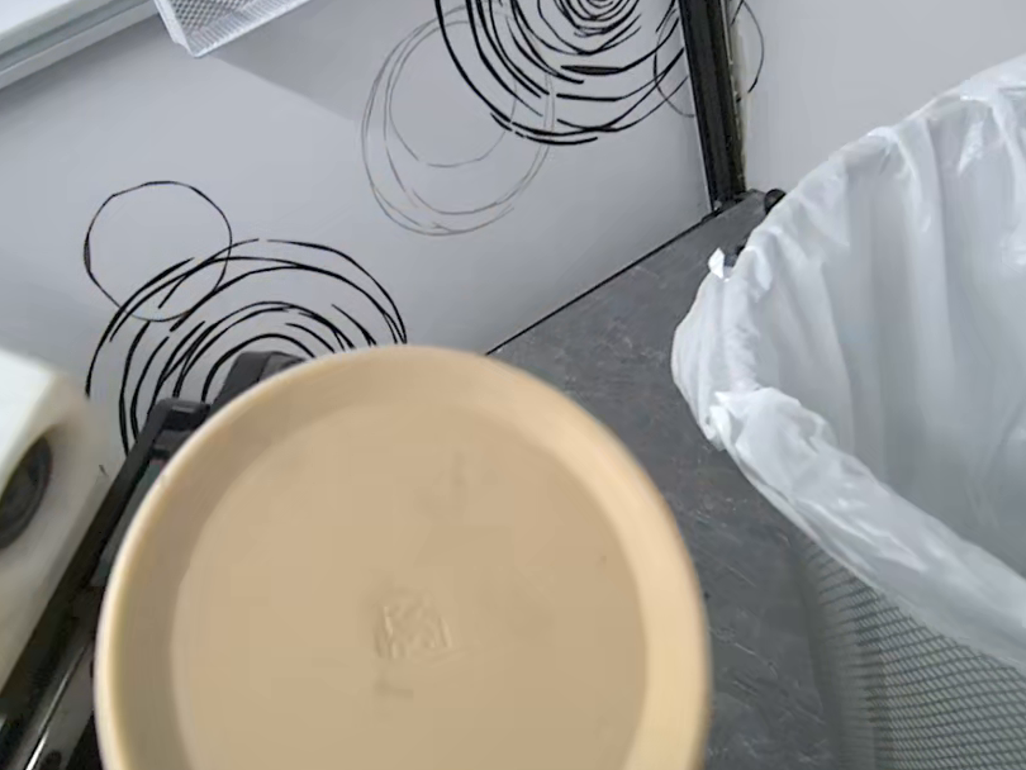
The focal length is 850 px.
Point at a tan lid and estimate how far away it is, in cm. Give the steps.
Pixel: (402, 670)
Edges: (96, 681), (707, 681)
Span in pixels = 707 - 96 = 611 px
Real span ≈ 7.6 cm
Distance from the camera = focal length * real span / span in pixels = 850 * 7.6 / 611 = 10.6 cm
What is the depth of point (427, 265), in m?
0.847
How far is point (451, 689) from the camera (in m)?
0.111
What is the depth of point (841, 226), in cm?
31.9
